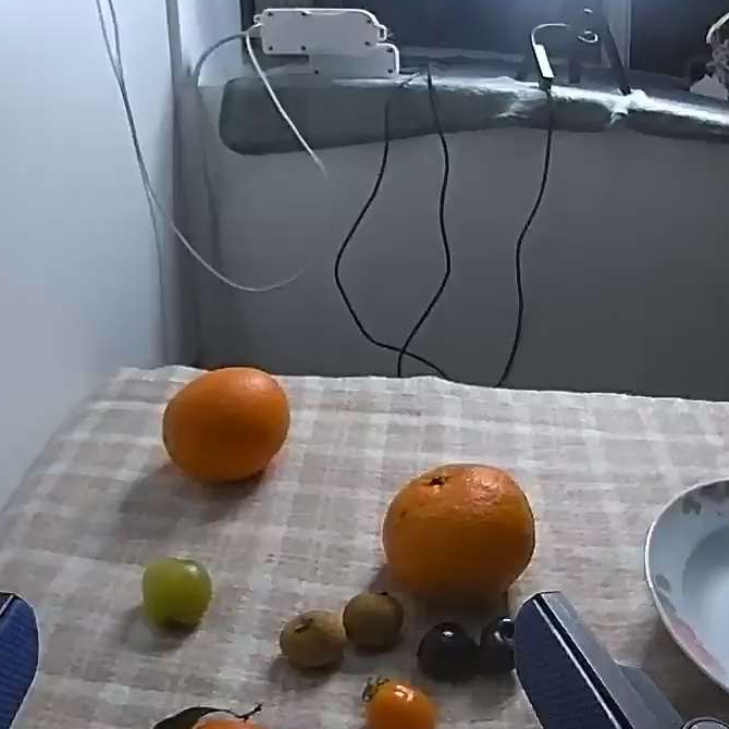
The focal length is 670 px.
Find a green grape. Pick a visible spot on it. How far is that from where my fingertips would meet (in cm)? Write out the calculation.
Where the fingertips would meet: pixel (272, 589), depth ≈ 13.1 cm
Green grape: pixel (176, 584), depth ≈ 30.7 cm
Forward = object depth − fingertip depth = 30.7 − 13.1 = 17.6 cm
Right of the fingertips ≈ -4.6 cm
Down from the fingertips ≈ 4.5 cm
Distance = √(forward² + right² + down²) = √(17.6² + (-4.6)² + 4.5²) = 18.7 cm
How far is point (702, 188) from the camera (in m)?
0.600
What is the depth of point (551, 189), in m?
0.639
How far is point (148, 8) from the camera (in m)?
0.570
